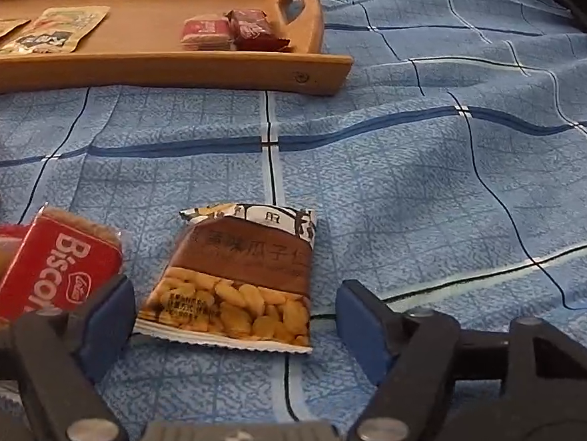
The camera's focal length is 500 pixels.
Question: In which direction, leftward or rightward from the camera, would a sideways sweep of the red Biscoff packet at pixel (66, 257) bring it into contact with the brown peanut packet at pixel (232, 284)?
(A) rightward (B) leftward
Answer: A

Question: If the arm picks up the red Biscoff packet at pixel (66, 257) and sets it down on the brown peanut packet at pixel (232, 284), is its sideways motion in the image leftward?
(A) yes (B) no
Answer: B

